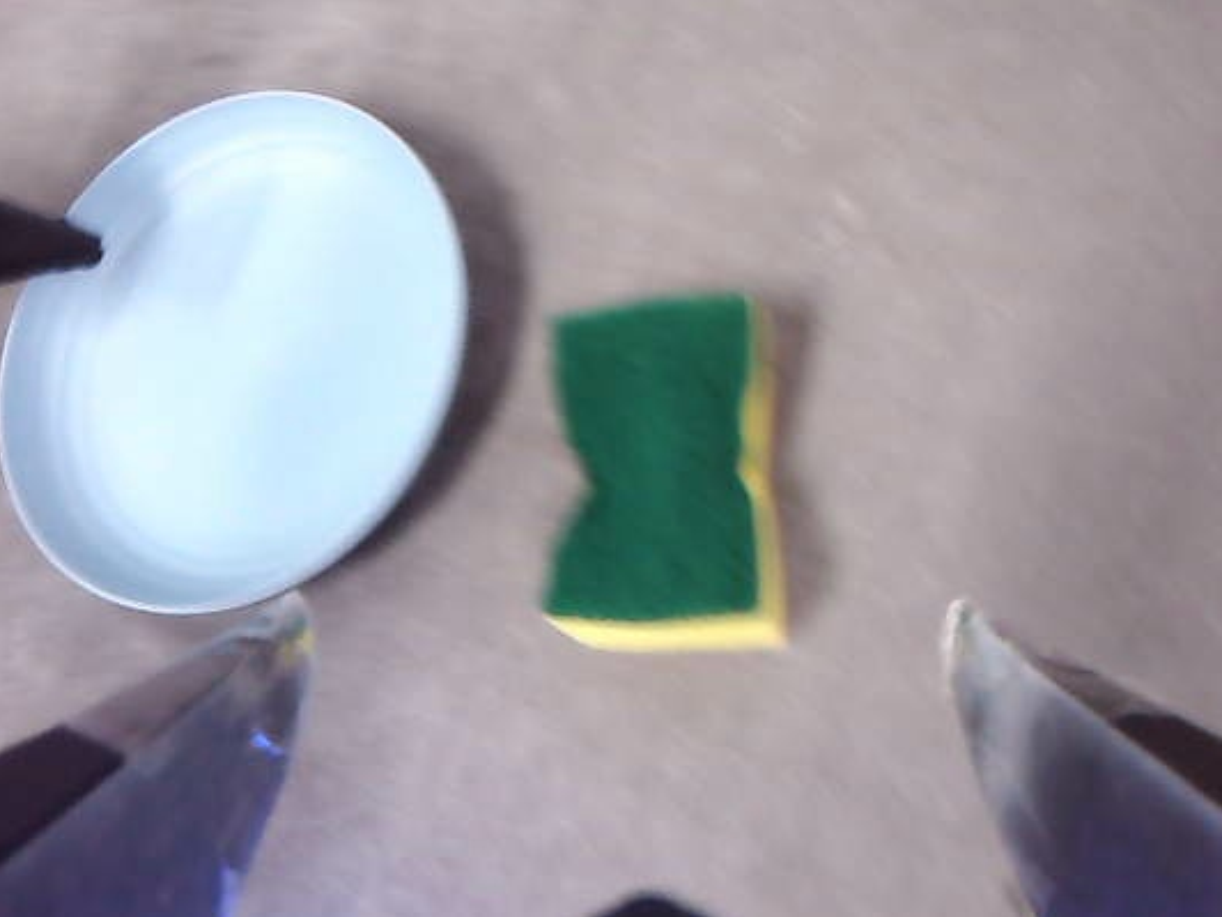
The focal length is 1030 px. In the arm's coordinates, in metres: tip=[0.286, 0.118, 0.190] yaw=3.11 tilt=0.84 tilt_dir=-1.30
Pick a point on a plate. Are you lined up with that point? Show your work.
Plate: pixel (226, 398)
Going straight down, the gripper lands at: (827, 779)
Error right in the image ≈ -0.224 m
Error up in the image ≈ 0.145 m
Image right, in the arm's axes = (cos(yaw), sin(yaw)) = (cos(3.11), sin(3.11)) = (-1.000, 0.032)
Image up, in the arm's axes = (-sin(yaw), cos(yaw)) = (-0.032, -1.000)
Move = error right × image right + error up × image up = -0.224 × (-1.000, 0.032) + 0.145 × (-0.032, -1.000) = (0.219, -0.152) m
Goal = tip + move = (0.286, 0.118) + (0.219, -0.152) = (0.505, -0.034) m
Distance to move = √(0.219² + (-0.152)²) = 0.267 m
Lined up (within 0.02 m)? 0.267 ≥ 0.02, so no
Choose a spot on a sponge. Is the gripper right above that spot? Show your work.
Sponge: pixel (669, 548)
Going straight down, the gripper lands at: (827, 779)
Error right in the image ≈ -0.035 m
Error up in the image ≈ 0.059 m
Image right, in the arm's axes = (cos(yaw), sin(yaw)) = (cos(3.11), sin(3.11)) = (-1.000, 0.032)
Image up, in the arm's axes = (-sin(yaw), cos(yaw)) = (-0.032, -1.000)
Move = error right × image right + error up × image up = -0.035 × (-1.000, 0.032) + 0.059 × (-0.032, -1.000) = (0.033, -0.060) m
Goal = tip + move = (0.286, 0.118) + (0.033, -0.060) = (0.319, 0.058) m
Distance to move = √(0.033² + (-0.060)²) = 0.068 m
Lined up (within 0.02 m)? 0.068 ≥ 0.02, so no
